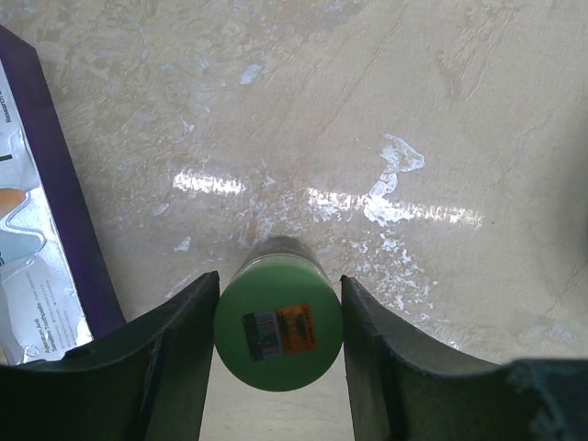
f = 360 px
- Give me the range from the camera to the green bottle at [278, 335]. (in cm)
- About 13.1 centimetres
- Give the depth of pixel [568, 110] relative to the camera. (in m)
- About 0.243 metres
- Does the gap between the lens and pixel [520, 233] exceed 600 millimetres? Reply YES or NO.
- NO
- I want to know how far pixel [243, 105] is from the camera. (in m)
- About 0.230 metres
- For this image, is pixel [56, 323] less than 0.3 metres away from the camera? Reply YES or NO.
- YES
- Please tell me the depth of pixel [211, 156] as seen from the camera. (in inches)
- About 9.1 inches
